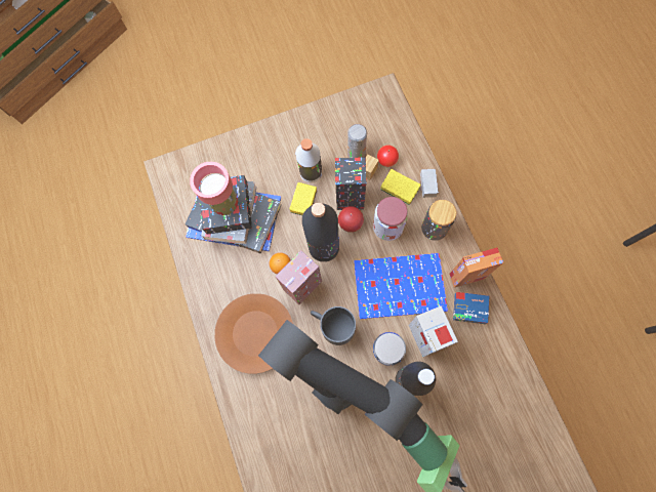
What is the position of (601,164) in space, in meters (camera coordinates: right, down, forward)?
(1.254, -0.374, 2.352)

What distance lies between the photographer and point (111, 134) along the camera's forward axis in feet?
8.149

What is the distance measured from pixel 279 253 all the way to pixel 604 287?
1.543m

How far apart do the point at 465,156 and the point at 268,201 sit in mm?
1269

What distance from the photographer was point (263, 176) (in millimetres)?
1520

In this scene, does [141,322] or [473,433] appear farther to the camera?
[141,322]

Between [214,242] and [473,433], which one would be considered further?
[214,242]

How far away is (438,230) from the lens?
135.4 centimetres

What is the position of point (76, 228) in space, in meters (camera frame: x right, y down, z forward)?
(-1.156, -0.082, 2.355)

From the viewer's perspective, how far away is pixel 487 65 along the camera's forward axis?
2519 millimetres

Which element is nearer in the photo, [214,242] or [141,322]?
[214,242]

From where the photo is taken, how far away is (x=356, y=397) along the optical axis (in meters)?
0.983

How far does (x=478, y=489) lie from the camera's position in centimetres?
126.6

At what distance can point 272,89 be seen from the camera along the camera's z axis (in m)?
2.522

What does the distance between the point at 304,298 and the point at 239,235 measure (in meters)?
0.249

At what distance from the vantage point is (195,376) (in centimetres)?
215.0

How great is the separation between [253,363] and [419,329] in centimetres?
44.8
